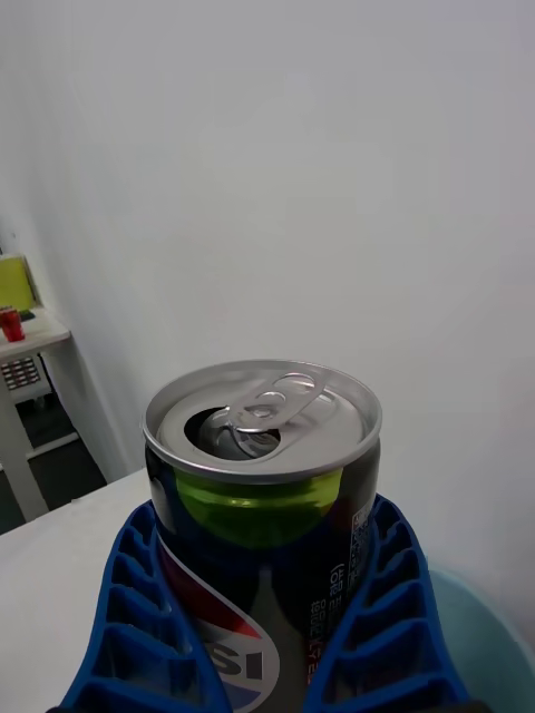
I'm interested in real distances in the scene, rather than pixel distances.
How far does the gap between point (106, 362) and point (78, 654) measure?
68.5 cm

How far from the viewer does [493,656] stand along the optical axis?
234 mm

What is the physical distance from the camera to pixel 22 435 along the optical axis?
1.693 metres

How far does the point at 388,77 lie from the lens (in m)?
0.203

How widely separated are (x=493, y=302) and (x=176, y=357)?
46.5 centimetres

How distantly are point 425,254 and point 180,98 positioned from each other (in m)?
0.273

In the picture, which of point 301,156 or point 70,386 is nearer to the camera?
point 301,156

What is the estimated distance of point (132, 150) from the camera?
0.497 metres

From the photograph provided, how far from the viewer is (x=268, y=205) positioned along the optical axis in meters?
0.316

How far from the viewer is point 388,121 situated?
0.691 feet

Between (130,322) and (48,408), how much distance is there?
2735 millimetres

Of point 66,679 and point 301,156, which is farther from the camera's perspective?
point 66,679

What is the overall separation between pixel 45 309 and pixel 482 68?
192.1cm

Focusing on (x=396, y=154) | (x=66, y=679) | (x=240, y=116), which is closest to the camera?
(x=396, y=154)

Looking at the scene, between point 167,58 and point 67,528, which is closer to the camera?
point 167,58

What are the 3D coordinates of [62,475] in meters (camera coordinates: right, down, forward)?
(-1.042, 0.602, 2.268)

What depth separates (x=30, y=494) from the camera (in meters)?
1.530

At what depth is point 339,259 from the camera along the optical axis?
0.893ft

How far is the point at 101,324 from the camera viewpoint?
37.46 inches

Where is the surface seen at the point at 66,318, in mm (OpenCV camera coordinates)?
(-621, -132, 1379)

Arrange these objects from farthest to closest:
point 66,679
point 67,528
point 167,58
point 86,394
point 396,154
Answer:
point 86,394
point 67,528
point 66,679
point 167,58
point 396,154

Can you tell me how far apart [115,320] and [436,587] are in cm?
72.6

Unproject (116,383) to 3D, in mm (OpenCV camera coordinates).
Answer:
(-348, 57, 1042)
